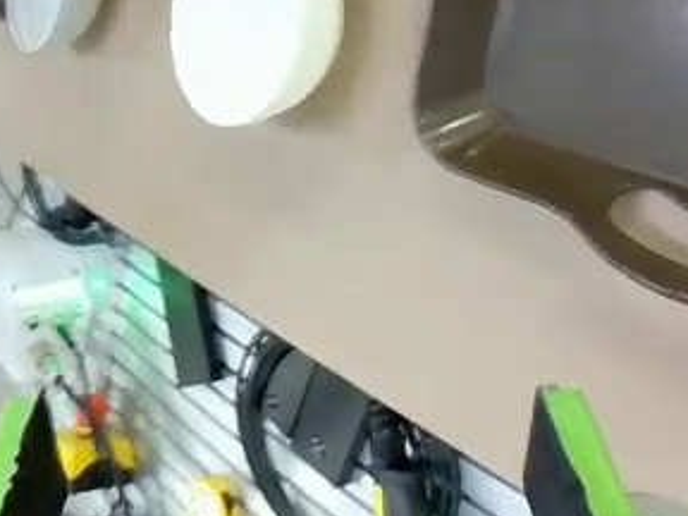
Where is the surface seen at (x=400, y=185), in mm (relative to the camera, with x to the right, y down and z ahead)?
(28, -35, 423)

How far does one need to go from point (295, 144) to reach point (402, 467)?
0.255m

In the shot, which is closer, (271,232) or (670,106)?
(670,106)

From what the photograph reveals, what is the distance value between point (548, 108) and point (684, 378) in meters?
0.124

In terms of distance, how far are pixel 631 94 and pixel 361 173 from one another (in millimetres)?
158

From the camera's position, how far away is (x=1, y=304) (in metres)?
0.899

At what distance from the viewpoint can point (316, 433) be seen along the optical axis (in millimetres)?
684

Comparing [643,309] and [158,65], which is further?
[158,65]

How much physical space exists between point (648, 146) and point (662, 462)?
12.6cm

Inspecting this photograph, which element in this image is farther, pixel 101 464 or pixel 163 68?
pixel 101 464

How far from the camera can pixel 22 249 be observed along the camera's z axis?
92.6 centimetres

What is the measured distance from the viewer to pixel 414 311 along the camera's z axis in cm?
42.2

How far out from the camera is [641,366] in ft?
1.097

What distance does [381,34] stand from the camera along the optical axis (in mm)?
423

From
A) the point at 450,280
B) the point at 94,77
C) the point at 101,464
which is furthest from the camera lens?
the point at 101,464

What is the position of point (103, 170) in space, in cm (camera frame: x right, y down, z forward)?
(-18.4, -6.5, 64.5)

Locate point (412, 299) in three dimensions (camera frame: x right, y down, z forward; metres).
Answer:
(0.033, 0.021, 0.423)

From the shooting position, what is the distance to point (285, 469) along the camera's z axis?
741mm

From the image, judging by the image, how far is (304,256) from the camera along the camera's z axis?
480 mm

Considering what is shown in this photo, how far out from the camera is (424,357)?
420 millimetres

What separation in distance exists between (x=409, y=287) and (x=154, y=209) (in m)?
0.241

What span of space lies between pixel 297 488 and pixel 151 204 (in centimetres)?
28.9

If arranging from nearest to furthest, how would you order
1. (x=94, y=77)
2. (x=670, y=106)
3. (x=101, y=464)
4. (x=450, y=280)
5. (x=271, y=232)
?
(x=670, y=106)
(x=450, y=280)
(x=271, y=232)
(x=94, y=77)
(x=101, y=464)
